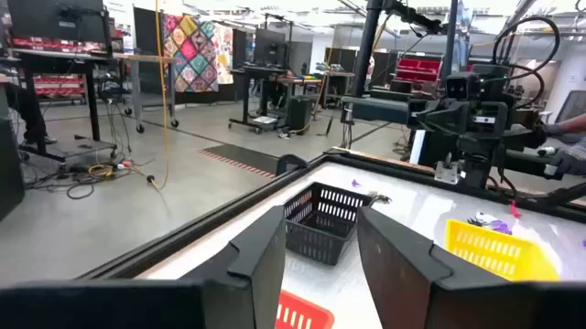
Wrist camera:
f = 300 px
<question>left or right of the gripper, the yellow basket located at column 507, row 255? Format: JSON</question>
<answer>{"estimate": "right"}</answer>
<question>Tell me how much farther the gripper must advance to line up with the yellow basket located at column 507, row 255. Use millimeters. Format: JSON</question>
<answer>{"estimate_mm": 236}</answer>
